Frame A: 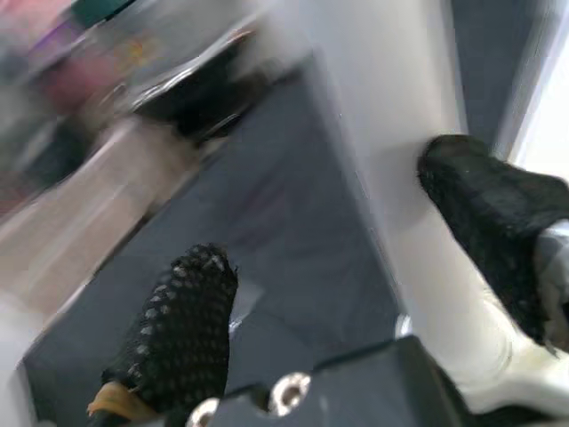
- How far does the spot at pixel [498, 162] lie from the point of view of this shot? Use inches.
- 3.0 inches
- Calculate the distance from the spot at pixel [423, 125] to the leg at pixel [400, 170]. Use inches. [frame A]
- 0.5 inches
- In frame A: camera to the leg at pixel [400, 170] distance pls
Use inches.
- 4.0 inches
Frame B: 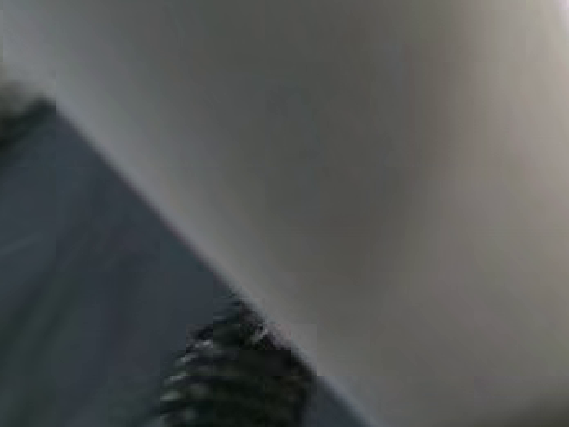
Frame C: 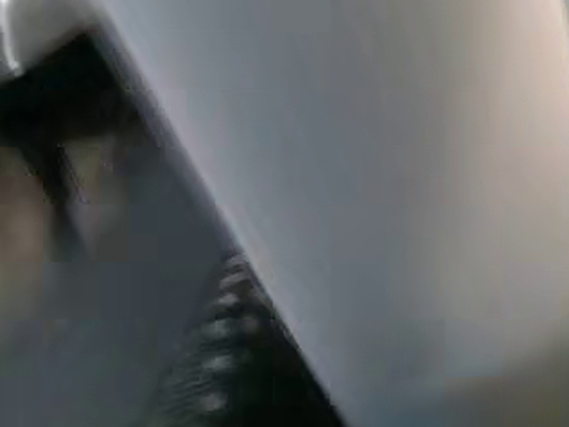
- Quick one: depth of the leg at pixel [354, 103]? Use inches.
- 2.4 inches
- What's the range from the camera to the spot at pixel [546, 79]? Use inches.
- 2.4 inches
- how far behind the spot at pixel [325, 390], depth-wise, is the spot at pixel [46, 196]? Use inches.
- 10.0 inches
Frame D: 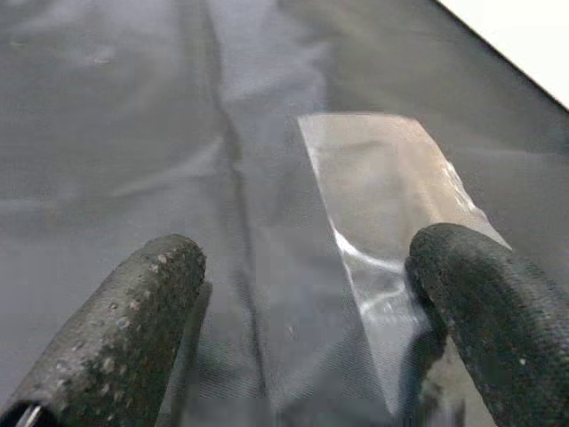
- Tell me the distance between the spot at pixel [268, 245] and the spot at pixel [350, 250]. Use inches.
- 1.1 inches
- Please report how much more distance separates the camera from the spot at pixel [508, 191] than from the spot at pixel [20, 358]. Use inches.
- 2.1 inches
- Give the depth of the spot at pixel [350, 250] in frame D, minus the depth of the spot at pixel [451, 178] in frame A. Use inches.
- 1.8 inches
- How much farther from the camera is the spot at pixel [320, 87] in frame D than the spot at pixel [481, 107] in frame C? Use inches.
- 5.1 inches
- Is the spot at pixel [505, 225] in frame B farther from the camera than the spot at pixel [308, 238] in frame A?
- no
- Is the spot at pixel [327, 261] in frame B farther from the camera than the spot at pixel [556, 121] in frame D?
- no
